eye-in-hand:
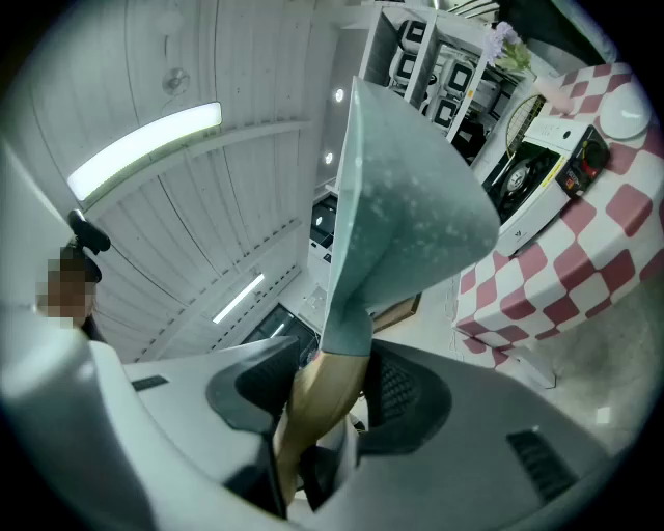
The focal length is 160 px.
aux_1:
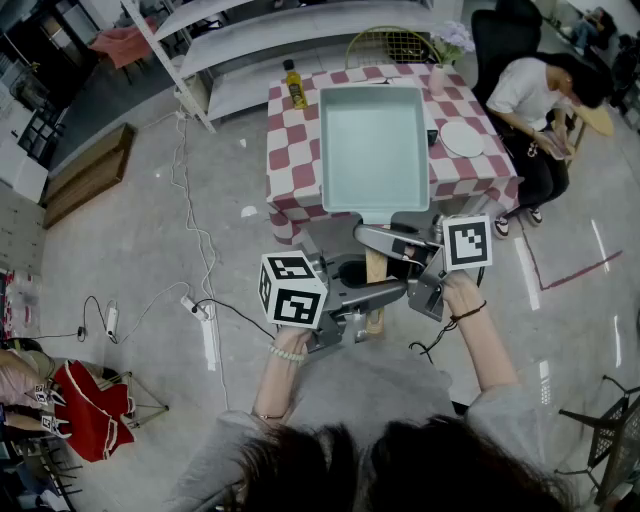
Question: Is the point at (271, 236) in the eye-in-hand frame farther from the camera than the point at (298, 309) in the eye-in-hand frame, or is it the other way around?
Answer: the point at (298, 309) in the eye-in-hand frame

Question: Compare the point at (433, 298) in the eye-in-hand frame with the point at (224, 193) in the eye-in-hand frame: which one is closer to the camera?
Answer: the point at (224, 193) in the eye-in-hand frame

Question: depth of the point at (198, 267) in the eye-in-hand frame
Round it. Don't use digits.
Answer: six feet

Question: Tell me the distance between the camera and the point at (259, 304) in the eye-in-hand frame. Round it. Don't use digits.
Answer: fourteen feet

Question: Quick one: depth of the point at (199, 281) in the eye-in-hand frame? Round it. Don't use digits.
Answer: six feet

